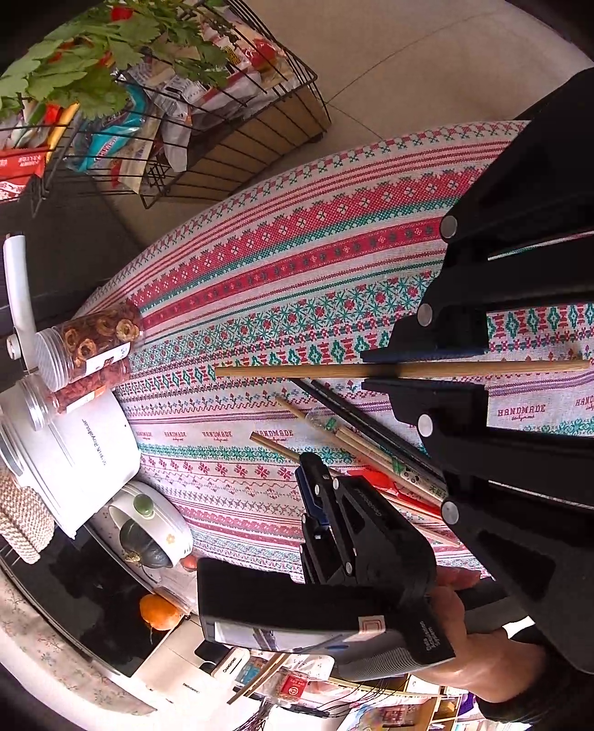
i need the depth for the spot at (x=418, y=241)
15.1 cm
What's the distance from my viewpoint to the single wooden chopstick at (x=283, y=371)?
14.7 cm
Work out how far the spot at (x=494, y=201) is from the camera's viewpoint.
4.9 cm
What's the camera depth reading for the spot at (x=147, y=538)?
33.6 cm
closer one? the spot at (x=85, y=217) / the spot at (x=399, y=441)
the spot at (x=399, y=441)
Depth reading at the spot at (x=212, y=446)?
29.7 cm
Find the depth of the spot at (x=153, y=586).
42.9 cm
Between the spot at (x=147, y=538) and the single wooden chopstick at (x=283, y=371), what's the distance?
40.0 cm
